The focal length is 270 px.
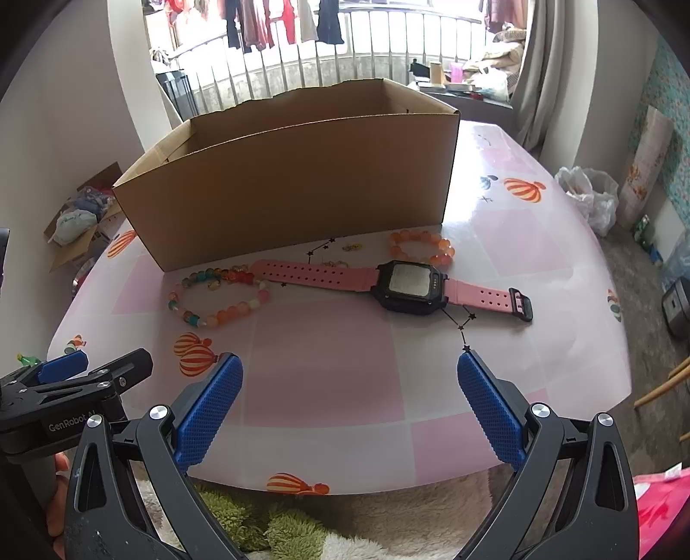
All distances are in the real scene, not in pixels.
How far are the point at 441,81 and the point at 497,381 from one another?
58.52 inches

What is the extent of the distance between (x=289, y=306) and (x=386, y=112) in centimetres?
29.8

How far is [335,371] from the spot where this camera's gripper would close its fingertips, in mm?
41

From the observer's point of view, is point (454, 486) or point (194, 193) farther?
point (194, 193)

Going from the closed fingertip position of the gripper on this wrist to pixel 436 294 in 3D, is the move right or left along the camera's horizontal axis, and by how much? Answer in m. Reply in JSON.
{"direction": "right", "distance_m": 0.058}

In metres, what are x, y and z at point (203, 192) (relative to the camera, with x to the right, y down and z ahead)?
(-0.120, -0.076, 0.182)

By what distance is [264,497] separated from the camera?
11.2cm

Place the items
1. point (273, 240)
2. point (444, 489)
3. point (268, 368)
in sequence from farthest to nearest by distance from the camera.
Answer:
point (273, 240) → point (268, 368) → point (444, 489)

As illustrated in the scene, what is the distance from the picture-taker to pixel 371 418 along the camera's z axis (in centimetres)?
14.3

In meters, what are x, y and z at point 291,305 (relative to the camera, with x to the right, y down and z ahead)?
(-0.046, 0.014, 0.201)

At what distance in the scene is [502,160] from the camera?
1.156ft

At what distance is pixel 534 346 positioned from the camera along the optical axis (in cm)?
15.9

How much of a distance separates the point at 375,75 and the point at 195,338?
2543mm

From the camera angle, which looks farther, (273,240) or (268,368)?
(273,240)

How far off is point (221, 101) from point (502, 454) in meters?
2.716

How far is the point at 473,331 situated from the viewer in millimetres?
174

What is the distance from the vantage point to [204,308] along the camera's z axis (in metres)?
0.206

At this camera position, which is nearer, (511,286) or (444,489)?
(444,489)

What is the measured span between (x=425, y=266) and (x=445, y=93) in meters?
1.277

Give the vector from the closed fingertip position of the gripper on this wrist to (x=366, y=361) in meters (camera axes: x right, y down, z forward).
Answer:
(0.008, 0.011, 0.038)

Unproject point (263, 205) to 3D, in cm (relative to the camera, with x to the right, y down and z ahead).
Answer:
(-7.3, -6.7, 20.4)

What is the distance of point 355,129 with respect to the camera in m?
0.165

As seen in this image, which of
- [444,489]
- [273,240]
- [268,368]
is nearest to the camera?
[444,489]

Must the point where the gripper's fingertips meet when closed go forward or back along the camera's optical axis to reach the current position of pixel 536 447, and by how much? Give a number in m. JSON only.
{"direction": "back", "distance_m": 0.081}

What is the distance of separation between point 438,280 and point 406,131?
0.114 metres

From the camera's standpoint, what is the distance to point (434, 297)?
7.06 inches

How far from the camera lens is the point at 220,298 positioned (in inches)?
8.30
